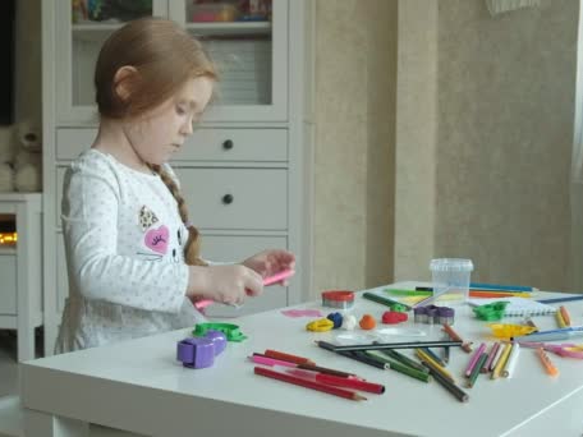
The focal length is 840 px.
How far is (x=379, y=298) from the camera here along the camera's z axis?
116 centimetres

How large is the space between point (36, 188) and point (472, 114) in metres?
1.50

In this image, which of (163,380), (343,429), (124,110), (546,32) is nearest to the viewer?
(343,429)

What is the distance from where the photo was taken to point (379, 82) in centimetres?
290

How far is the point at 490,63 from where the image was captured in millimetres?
2678

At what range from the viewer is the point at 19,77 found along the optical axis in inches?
126

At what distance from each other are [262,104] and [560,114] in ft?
3.04

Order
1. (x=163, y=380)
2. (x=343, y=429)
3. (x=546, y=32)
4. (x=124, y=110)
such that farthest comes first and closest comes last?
(x=546, y=32)
(x=124, y=110)
(x=163, y=380)
(x=343, y=429)

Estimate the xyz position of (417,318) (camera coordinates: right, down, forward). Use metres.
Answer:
(0.15, 0.12, 1.00)

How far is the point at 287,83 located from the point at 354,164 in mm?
474

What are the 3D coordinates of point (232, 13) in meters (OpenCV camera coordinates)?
(-0.19, -0.67, 2.72)

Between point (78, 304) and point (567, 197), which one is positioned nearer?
point (78, 304)

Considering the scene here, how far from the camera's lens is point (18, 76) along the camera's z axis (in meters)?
3.19

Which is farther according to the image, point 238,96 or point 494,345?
point 238,96

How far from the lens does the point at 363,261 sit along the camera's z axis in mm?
2986

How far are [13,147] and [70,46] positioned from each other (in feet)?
2.08

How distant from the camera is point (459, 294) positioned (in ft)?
3.91

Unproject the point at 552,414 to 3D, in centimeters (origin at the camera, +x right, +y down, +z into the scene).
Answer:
(19, 15, 62)

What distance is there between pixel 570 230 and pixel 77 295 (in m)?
1.71

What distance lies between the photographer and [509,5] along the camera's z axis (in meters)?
2.59

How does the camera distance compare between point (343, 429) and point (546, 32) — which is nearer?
point (343, 429)

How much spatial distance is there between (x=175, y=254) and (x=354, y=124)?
5.56 ft

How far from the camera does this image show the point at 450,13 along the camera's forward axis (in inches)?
107
